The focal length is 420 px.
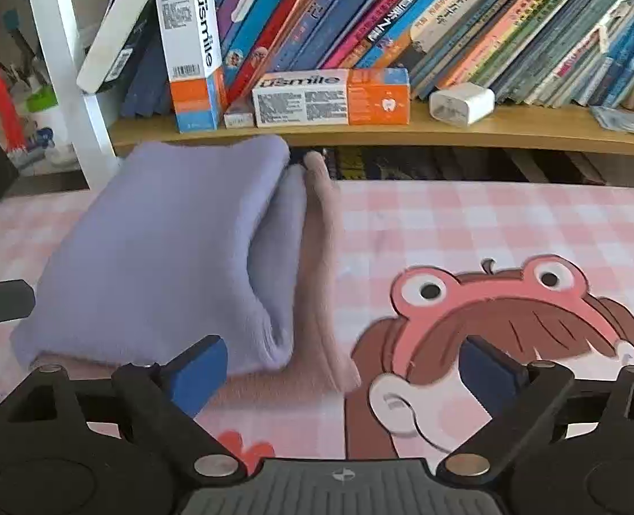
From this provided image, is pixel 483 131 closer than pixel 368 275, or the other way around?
pixel 368 275

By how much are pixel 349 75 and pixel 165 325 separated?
0.945 feet

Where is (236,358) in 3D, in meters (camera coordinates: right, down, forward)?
(-0.037, 0.046, 0.190)

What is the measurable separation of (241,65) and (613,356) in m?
0.419

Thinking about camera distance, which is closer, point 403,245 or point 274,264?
point 274,264

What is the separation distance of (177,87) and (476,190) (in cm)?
29.6

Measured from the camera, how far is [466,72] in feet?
1.260

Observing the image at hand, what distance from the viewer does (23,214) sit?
414mm

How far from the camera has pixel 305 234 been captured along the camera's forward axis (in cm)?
25.1

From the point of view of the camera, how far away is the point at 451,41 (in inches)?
14.92

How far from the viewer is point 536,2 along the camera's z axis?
1.079ft

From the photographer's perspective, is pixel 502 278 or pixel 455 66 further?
pixel 455 66

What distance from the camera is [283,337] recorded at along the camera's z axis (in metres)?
0.192

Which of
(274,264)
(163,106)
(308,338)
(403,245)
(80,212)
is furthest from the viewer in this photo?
(163,106)

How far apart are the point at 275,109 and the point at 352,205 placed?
0.120 m

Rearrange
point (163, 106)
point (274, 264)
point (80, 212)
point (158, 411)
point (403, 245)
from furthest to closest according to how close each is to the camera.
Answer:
point (163, 106), point (80, 212), point (403, 245), point (274, 264), point (158, 411)

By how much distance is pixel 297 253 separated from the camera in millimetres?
239

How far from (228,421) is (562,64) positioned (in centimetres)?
43.9

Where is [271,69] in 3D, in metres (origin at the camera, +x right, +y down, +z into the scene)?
(-0.049, -0.193, 0.412)

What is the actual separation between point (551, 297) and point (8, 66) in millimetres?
822

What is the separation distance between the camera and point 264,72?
16.20 inches

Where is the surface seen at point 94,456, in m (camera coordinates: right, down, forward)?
(-0.035, 0.031, 0.055)

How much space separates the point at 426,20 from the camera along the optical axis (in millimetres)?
363
